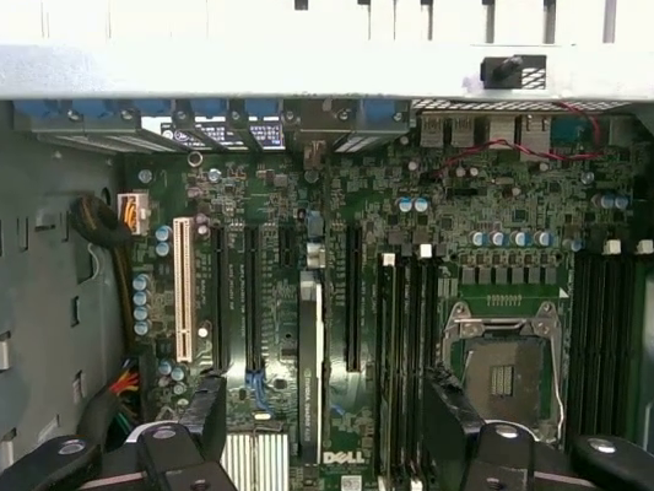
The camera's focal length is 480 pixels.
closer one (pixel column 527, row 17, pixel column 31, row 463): pixel column 31, row 463
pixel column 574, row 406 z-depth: 31.8 cm
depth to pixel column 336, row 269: 29.8 cm
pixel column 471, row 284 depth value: 30.6 cm
